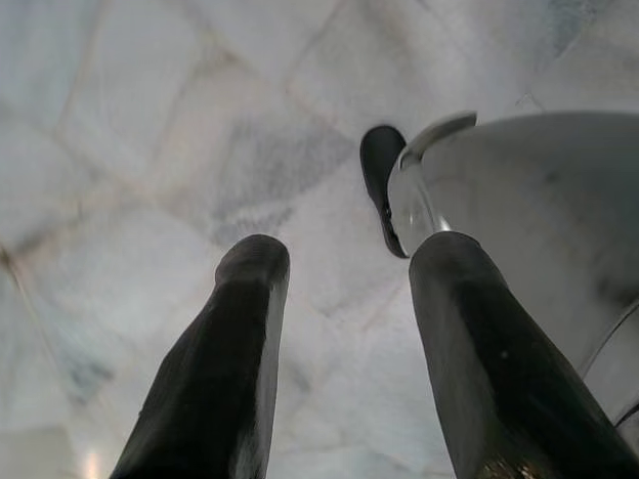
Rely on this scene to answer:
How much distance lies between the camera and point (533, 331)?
0.065 m

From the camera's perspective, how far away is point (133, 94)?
569 mm

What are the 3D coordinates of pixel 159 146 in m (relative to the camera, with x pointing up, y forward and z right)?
(0.131, 0.583, -0.227)

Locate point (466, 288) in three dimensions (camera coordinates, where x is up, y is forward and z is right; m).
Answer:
(-0.009, 0.076, 0.027)

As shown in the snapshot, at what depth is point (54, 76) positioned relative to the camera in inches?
22.55

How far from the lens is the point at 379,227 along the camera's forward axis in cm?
58.6

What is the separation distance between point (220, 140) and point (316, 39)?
0.186 m

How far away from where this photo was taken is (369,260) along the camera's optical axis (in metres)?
0.598

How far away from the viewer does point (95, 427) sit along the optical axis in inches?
27.99

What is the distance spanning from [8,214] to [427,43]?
656 mm

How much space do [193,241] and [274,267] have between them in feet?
1.816

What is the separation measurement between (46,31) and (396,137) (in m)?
0.498

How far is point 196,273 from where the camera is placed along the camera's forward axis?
0.624m

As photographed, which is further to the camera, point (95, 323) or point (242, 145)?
point (95, 323)

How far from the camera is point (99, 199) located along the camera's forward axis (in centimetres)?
60.7

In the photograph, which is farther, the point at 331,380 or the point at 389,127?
the point at 331,380

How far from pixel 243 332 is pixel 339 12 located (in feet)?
1.813

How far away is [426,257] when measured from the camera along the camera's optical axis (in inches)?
3.70

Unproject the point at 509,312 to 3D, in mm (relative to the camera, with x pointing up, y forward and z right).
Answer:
(-12, 68, 31)

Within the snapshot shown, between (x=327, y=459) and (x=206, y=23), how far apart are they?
0.684m

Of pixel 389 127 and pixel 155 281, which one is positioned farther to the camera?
pixel 155 281
